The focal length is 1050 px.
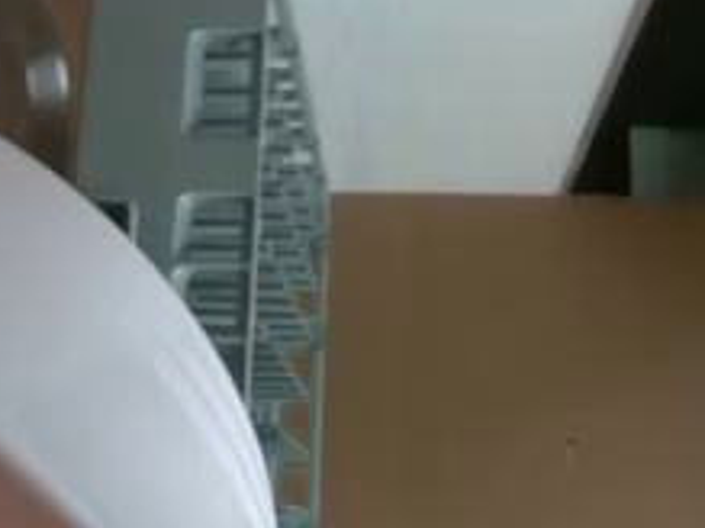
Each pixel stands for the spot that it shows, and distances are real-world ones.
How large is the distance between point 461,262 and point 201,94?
0.679m

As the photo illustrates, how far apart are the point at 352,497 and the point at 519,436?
194mm

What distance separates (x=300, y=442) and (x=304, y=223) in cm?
20.9

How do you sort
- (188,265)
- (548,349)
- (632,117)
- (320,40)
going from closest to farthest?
(188,265) < (320,40) < (632,117) < (548,349)

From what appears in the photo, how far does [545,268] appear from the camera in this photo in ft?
3.956

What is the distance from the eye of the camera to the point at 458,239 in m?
1.216

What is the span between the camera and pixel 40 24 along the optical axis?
0.465 metres

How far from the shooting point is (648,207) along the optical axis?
1.224 metres

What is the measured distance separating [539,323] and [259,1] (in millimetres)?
692

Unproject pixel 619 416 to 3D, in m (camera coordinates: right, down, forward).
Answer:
(0.287, 0.167, 1.161)

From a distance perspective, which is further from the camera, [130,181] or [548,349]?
[548,349]

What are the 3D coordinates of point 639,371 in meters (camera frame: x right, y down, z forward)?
(0.310, 0.119, 1.174)

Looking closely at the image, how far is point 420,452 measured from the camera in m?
1.155

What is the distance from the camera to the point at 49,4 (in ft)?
1.666

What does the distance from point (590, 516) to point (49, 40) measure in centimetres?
85.1

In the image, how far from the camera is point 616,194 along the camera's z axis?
48.54 inches

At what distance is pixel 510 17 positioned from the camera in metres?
0.883

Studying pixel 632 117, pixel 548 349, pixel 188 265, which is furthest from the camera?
pixel 548 349

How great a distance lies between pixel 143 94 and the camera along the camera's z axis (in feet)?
1.859

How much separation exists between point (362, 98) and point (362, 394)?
34.3cm

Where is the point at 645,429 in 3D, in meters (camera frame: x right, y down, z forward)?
(0.314, 0.180, 1.158)

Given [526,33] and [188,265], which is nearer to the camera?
[188,265]
